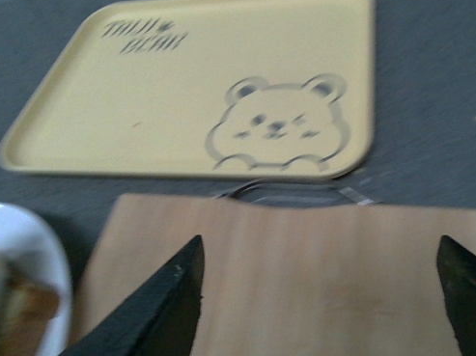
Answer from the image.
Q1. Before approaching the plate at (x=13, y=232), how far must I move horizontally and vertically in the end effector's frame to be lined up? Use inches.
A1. left 7.3, down 3.8

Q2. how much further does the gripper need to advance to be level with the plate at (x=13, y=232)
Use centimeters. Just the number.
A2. 11.7

